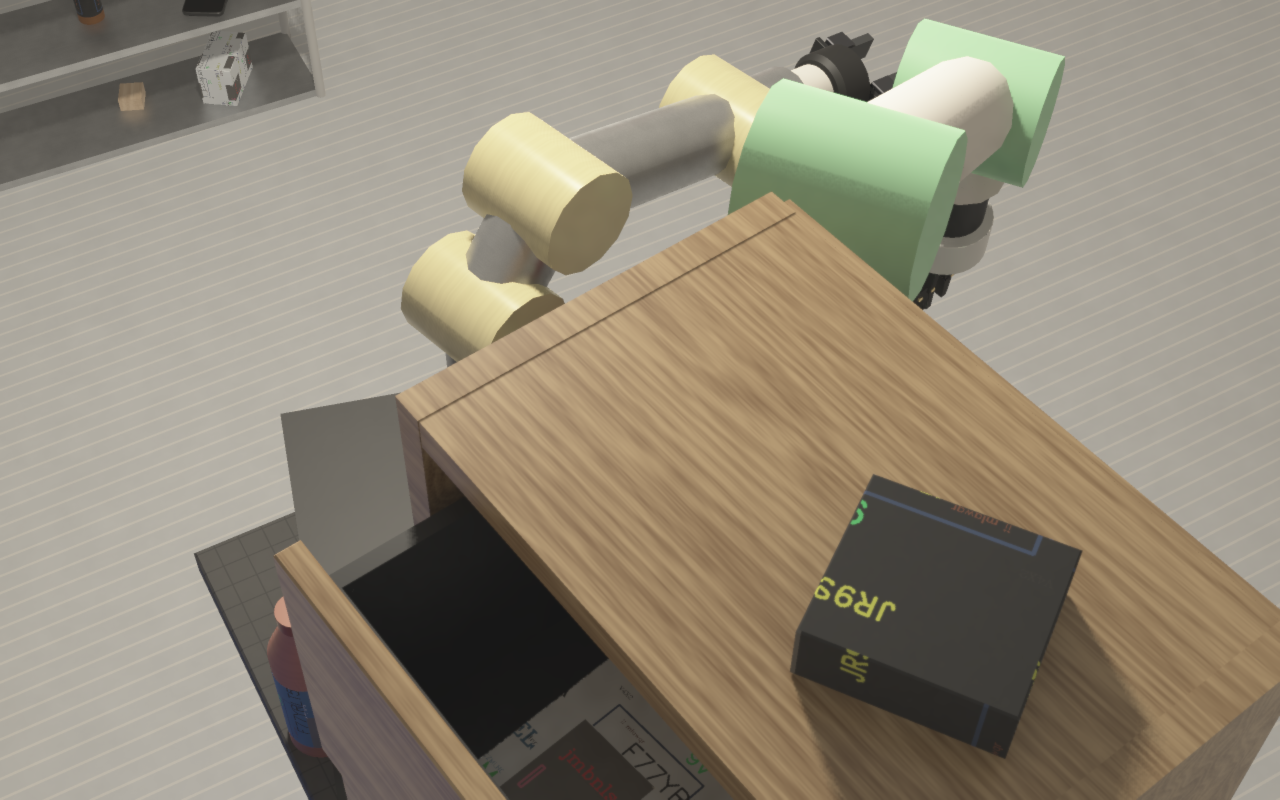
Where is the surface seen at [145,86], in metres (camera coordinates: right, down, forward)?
(-0.892, -0.565, 3.123)

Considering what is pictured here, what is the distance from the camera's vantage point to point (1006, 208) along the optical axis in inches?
116.76

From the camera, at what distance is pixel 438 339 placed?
4.571 feet

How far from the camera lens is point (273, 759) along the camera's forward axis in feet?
7.446

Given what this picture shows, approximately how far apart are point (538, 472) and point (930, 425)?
15.2cm

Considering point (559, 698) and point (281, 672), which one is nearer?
point (559, 698)

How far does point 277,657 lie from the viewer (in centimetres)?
124.6

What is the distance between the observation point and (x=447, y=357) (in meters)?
1.432

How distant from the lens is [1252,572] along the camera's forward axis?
2482mm

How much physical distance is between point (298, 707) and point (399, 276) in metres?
1.629

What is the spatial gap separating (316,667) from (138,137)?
2533 mm

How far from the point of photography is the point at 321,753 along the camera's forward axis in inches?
52.31

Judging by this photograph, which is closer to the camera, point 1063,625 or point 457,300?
point 1063,625

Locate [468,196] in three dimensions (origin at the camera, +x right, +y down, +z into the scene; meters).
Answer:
(-0.137, -0.162, 1.382)

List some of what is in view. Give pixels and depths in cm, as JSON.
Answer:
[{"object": "box", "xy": [935, 614], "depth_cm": 57.9}]

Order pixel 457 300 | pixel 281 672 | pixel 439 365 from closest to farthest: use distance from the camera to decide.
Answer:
pixel 281 672 → pixel 457 300 → pixel 439 365

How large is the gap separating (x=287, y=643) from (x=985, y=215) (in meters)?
0.623

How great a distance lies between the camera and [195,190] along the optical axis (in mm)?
2969
